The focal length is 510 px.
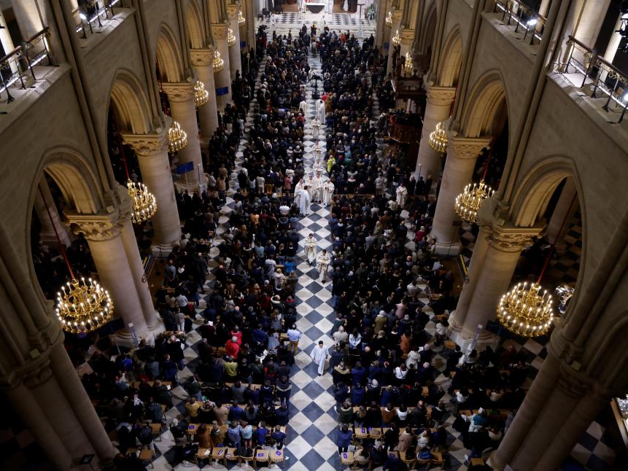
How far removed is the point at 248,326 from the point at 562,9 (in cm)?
965

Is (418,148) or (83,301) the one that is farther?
(418,148)

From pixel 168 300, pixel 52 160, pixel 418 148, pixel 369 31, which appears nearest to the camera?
pixel 52 160

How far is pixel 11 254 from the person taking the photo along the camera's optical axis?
7168 millimetres

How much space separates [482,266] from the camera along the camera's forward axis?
12579mm

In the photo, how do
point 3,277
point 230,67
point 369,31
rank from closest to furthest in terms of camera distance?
point 3,277 → point 230,67 → point 369,31

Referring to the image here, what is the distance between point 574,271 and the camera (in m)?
16.3

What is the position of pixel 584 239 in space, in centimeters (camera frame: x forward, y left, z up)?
(848, -446, -7)

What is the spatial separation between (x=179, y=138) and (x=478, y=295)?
31.4 ft

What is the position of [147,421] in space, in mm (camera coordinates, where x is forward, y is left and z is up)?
(11328, 3741, -4191)

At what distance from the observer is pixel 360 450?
10.9m

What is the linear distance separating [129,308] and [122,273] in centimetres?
108

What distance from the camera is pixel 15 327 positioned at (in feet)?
25.0

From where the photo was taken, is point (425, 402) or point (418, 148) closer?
point (425, 402)

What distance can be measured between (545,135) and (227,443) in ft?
29.9

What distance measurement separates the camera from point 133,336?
1292 cm

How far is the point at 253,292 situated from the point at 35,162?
22.7ft

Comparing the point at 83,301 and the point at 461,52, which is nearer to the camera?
the point at 83,301

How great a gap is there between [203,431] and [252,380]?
75.7 inches

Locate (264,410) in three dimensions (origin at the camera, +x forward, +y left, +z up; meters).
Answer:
(11.30, 1.11, -3.90)

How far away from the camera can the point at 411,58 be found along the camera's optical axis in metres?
20.9

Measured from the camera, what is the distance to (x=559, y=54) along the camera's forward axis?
9.40 metres

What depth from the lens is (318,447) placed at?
11.3 metres
